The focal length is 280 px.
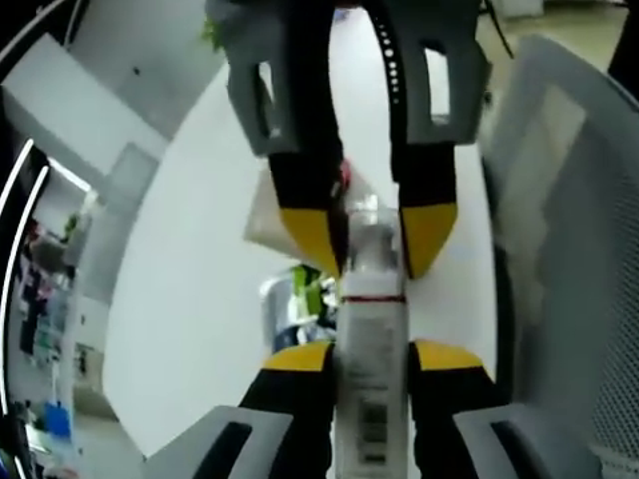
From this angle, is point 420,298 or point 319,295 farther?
point 319,295

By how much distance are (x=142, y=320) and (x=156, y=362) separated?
0.159 metres

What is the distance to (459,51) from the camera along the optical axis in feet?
0.198

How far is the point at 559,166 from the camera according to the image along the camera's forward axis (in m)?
0.170

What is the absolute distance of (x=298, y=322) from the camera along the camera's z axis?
33.1 cm

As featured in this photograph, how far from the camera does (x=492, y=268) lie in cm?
22.9

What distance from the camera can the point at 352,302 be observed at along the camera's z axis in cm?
11.5

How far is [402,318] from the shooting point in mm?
109

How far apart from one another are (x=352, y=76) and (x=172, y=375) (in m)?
0.686

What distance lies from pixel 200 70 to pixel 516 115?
2944mm

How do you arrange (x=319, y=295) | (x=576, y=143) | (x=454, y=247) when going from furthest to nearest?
(x=319, y=295), (x=454, y=247), (x=576, y=143)

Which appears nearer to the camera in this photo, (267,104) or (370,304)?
(267,104)

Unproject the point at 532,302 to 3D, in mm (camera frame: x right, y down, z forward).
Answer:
(189, 61, 199)

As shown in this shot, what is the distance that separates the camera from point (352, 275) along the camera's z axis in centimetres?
12.2

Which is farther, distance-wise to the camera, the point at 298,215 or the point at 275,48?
the point at 298,215

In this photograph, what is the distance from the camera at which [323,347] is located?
4.17 inches

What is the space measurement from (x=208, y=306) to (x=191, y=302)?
0.065 m

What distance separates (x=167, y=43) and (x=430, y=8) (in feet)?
9.843

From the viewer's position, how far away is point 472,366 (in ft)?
0.249

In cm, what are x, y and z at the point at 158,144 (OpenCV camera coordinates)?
(-178.8, -96.9, 259.2)

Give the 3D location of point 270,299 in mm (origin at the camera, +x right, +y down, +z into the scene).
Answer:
(-67, 81, 374)

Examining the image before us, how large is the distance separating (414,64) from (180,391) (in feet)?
1.860

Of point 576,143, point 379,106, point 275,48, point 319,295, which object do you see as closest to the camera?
point 275,48
